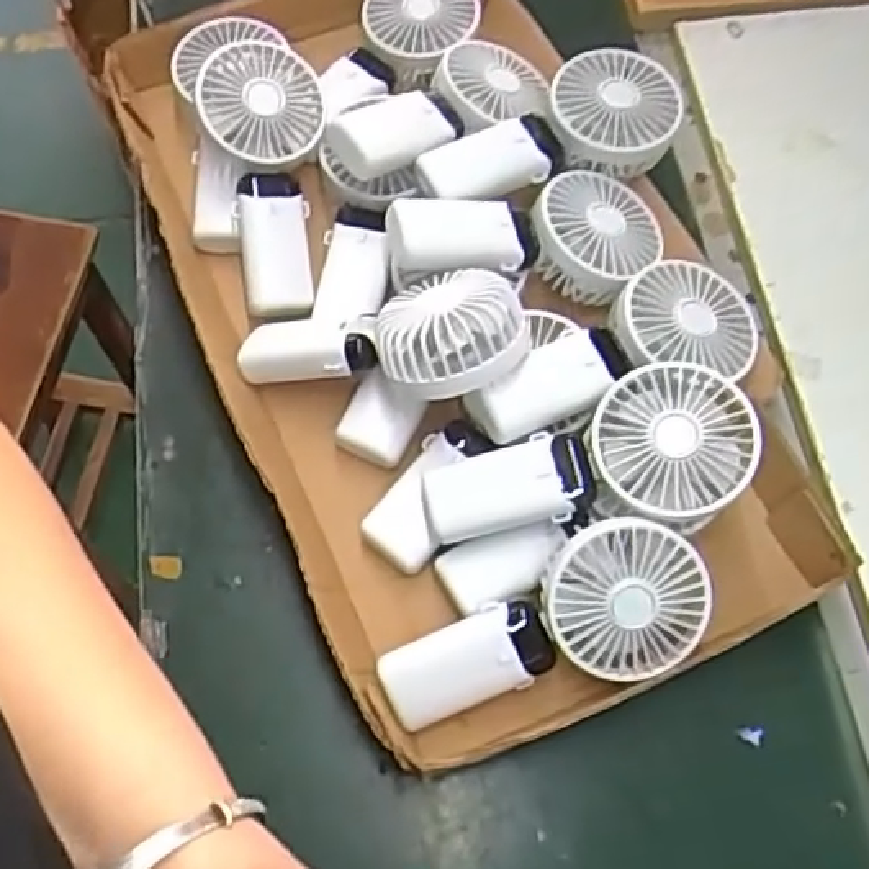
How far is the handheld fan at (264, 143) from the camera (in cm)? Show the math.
Edge pixels: (245, 41), (309, 314)
Real span ≈ 19.2 cm
Span in pixels = √((309 − 245)² + (314 − 41)²) = 280 px
Focal length ≈ 950 px
Distance = focal length × real span / span in pixels = 950 × 19.2 / 280 = 65.1 cm
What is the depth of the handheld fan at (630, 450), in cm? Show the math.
Edge pixels: (426, 476), (762, 445)
Real span ≈ 19.3 cm
Span in pixels = √((762 − 426)² + (476 − 445)²) = 337 px
Distance = focal length × real span / span in pixels = 950 × 19.3 / 337 = 54.4 cm
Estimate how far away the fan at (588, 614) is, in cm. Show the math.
Edge pixels: (376, 662), (713, 591)
Real span ≈ 19.2 cm
Span in pixels = √((713 − 376)² + (662 − 591)²) = 344 px
Distance = focal length × real span / span in pixels = 950 × 19.2 / 344 = 53.0 cm
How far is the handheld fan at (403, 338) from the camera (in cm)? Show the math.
Edge pixels: (248, 384), (523, 309)
Real span ≈ 17.5 cm
Span in pixels = √((523 − 248)² + (384 − 309)²) = 285 px
Distance = focal length × real span / span in pixels = 950 × 17.5 / 285 = 58.3 cm
